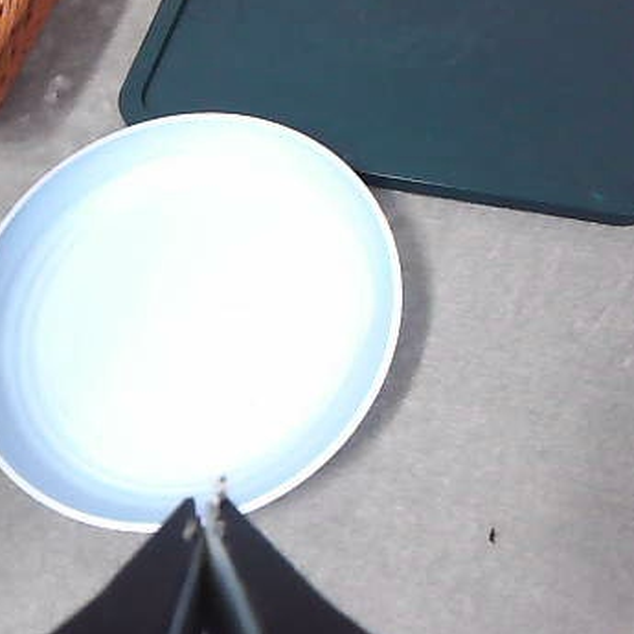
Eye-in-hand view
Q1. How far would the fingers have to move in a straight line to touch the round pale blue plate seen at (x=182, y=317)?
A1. I'd put it at 26.4 cm.

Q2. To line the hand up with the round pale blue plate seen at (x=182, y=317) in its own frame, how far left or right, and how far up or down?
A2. In the gripper's own frame, pointing the fingers straight at the round pale blue plate seen at (x=182, y=317) calls for a shift of 1.1 cm to the left and 4.8 cm down.

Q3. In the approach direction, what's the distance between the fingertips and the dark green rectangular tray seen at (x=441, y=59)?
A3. Around 31.4 cm to go.

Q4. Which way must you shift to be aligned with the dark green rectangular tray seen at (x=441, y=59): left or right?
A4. Right!

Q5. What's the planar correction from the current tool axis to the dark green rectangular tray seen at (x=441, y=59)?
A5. It's 11.2 cm to the right and 6.2 cm up in the gripper's frame.

